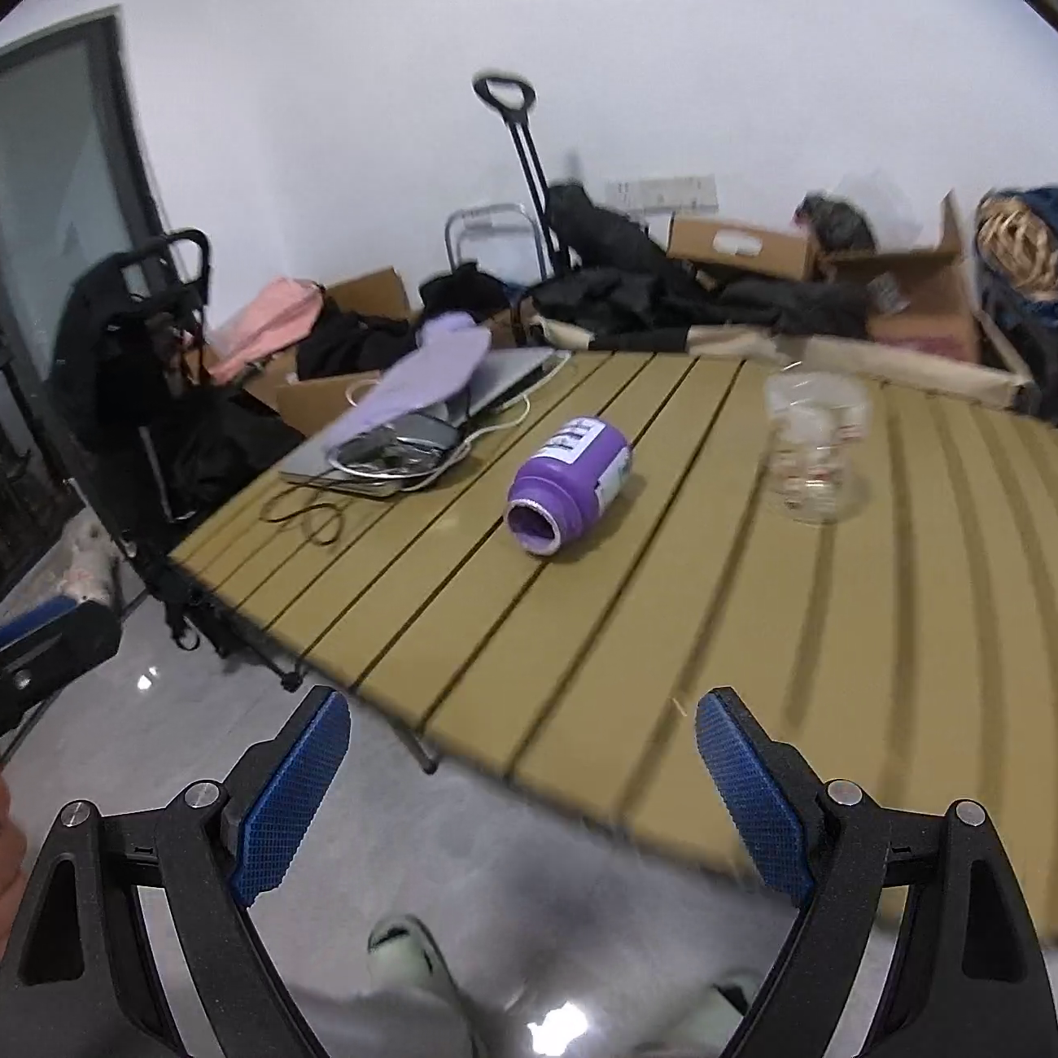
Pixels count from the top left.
- Suppose the picture is drawn on a screen starting at its bottom row. Which shows up first, the purple bottle at pixel [568, 485] or the black trolley handle?
= the purple bottle
- Would the black trolley handle take up more of the picture if it were relocated to the purple bottle at pixel [568, 485]'s position?
= yes
- If this photo were flipped upside down, would the purple bottle at pixel [568, 485] appear below the black trolley handle?
= no
- If a ripple spread out evenly in all directions from the camera, which object would it pass first, the black trolley handle or the purple bottle at pixel [568, 485]?
= the purple bottle
